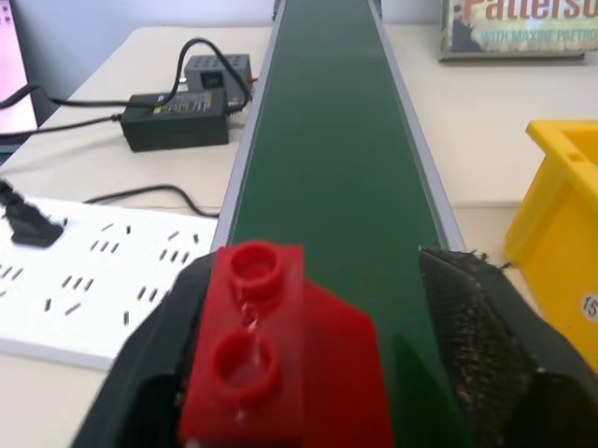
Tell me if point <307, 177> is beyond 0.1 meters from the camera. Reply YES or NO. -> YES
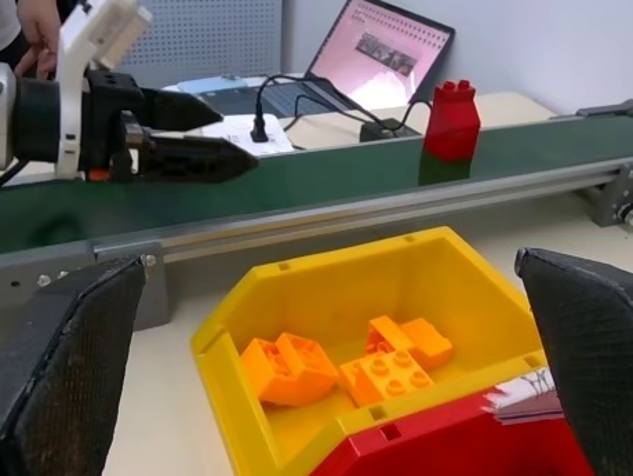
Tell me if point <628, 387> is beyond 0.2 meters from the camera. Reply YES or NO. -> NO
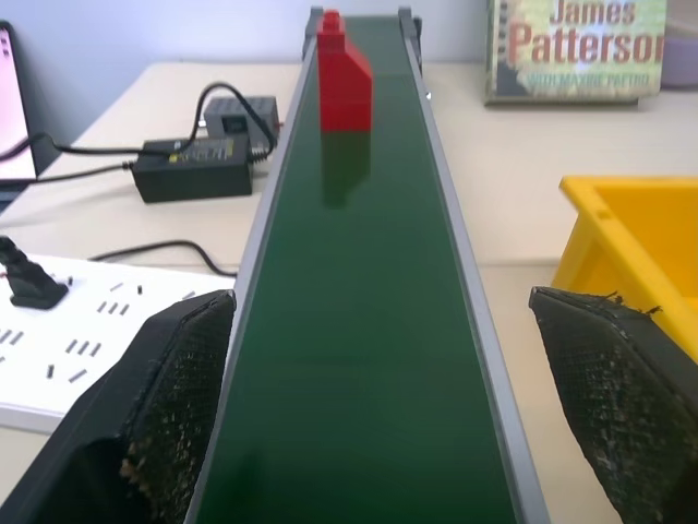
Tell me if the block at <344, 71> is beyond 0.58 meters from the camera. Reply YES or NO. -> NO
